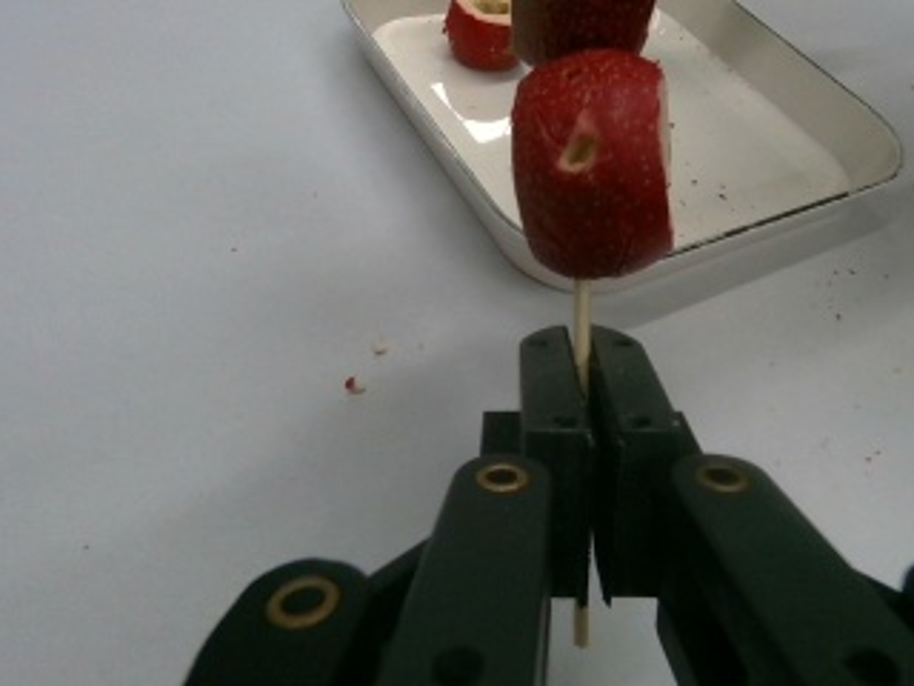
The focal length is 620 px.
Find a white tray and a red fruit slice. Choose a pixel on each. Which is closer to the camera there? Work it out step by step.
White tray: at (781, 147), depth ≈ 21.5 cm
Red fruit slice: at (589, 110), depth ≈ 7.6 cm
Depths: 7.6 < 21.5
Closer to the camera: red fruit slice
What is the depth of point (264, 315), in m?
0.14
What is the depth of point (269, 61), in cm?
19.6
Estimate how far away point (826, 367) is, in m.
0.16
